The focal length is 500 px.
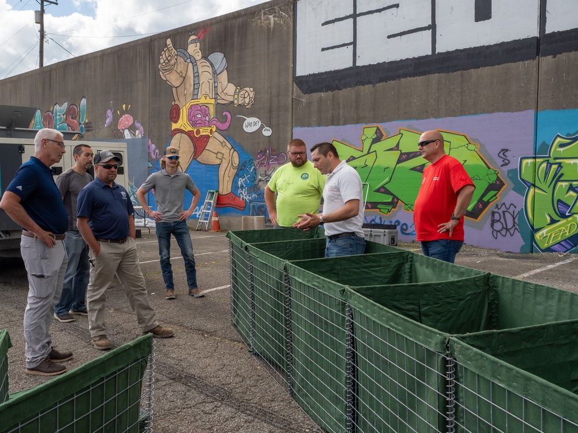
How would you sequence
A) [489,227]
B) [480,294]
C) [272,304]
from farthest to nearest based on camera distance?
[489,227], [272,304], [480,294]

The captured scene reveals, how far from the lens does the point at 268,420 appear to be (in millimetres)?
3426

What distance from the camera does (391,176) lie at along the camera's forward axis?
12750 millimetres

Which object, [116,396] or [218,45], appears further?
[218,45]

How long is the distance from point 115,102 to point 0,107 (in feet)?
37.9

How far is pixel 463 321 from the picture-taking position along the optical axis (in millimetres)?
3215

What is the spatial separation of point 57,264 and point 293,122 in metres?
11.2

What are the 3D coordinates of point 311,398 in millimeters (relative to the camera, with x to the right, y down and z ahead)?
(156, 1245, 3430)

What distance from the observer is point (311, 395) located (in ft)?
11.2

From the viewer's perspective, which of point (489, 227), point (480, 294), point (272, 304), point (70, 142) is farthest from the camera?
point (489, 227)

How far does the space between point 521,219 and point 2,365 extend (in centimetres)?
1069

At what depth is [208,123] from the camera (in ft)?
55.7

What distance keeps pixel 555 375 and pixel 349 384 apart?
42.7 inches

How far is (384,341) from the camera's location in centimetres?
254

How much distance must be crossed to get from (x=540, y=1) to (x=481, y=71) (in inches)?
68.1

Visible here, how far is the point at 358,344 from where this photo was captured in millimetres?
2814

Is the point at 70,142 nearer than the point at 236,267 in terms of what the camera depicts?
No

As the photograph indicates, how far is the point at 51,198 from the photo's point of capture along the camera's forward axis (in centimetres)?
422

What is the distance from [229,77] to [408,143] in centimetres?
681

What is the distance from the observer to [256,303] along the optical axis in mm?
4562

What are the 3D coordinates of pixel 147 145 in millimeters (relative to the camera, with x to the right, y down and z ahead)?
(-5405, -2697, 19078)

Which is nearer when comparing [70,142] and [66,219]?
[66,219]

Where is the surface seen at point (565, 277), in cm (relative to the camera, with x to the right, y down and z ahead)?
(446, 99, 807)
